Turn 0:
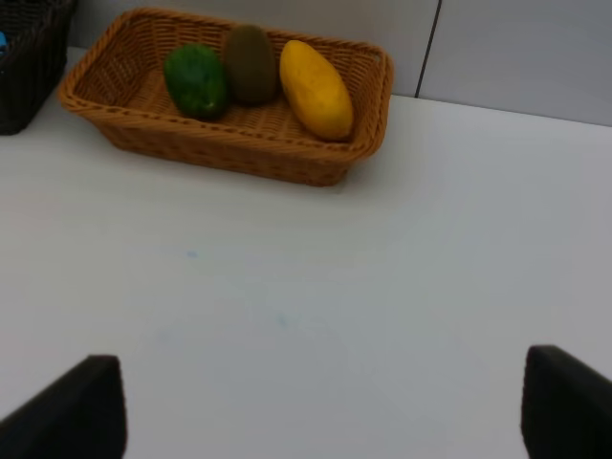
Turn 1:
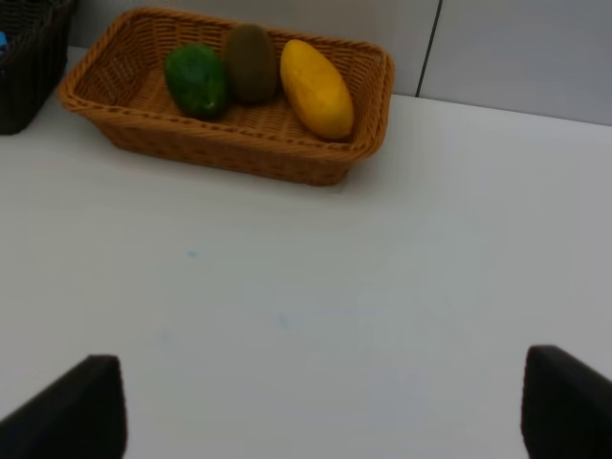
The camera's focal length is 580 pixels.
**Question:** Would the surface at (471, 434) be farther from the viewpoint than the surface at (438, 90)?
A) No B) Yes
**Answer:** A) No

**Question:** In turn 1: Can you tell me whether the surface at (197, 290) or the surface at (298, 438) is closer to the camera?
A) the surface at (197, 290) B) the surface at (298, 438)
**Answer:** B) the surface at (298, 438)

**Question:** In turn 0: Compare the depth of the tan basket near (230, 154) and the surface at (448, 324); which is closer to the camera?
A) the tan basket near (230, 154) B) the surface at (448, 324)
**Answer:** B) the surface at (448, 324)

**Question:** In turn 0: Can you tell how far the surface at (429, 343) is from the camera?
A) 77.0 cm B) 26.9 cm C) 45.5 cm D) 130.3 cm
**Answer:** C) 45.5 cm

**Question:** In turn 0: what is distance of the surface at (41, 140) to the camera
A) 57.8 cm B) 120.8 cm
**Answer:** A) 57.8 cm

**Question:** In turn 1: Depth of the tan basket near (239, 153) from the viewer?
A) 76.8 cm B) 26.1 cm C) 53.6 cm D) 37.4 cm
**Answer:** C) 53.6 cm

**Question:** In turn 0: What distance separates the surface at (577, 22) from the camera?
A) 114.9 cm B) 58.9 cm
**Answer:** B) 58.9 cm

